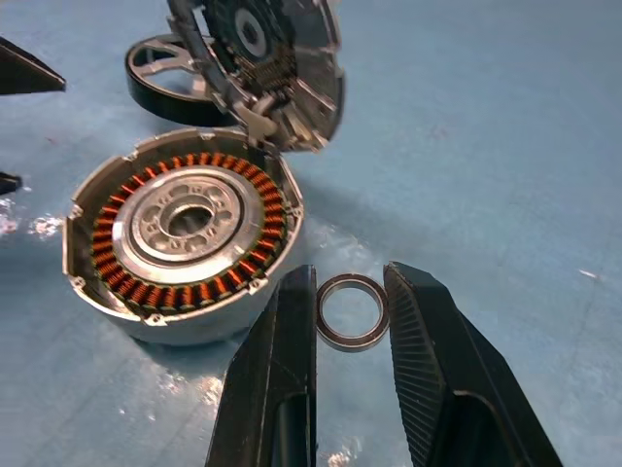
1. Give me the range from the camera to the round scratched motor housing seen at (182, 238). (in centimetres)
15.7 centimetres
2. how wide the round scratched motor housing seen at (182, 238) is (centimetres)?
9.4 centimetres
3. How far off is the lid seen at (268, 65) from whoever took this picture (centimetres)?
14.6 centimetres
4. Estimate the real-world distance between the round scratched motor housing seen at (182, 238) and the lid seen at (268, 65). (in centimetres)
7.6 centimetres
